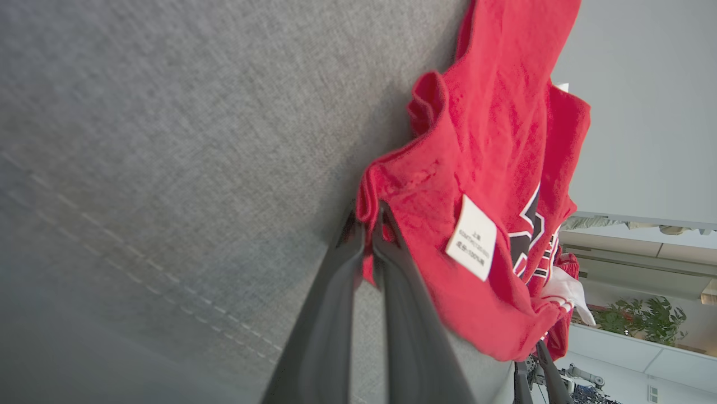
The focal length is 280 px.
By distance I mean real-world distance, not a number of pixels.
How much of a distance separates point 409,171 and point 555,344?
0.486 meters

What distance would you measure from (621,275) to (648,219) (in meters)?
2.895

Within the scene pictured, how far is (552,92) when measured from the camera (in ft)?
0.777

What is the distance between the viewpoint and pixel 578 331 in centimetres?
243.9

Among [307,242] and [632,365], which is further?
[632,365]

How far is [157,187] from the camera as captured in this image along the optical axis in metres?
0.068

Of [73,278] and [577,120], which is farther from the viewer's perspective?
[577,120]

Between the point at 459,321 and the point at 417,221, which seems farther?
the point at 459,321

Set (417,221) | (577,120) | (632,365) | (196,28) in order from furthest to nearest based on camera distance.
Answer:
(632,365), (577,120), (417,221), (196,28)

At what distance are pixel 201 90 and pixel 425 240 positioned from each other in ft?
0.330

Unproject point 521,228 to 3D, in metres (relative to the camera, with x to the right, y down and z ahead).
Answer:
(0.118, 0.025, 0.197)

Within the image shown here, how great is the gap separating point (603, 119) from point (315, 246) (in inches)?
32.42

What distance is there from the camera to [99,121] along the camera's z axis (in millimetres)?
58

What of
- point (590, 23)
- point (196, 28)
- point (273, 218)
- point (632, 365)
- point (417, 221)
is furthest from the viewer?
point (632, 365)

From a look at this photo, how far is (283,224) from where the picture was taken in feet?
0.292

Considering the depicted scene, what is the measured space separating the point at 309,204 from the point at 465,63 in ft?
0.284

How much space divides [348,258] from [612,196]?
38.33 inches

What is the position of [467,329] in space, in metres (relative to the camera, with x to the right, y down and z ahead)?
(0.068, 0.085, 0.170)

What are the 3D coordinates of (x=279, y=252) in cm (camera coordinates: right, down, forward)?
(-2.7, 2.0, 9.2)

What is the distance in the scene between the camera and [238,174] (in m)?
0.076

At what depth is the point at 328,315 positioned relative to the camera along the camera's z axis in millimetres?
61

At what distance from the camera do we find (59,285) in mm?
66

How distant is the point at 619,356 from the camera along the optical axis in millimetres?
2298
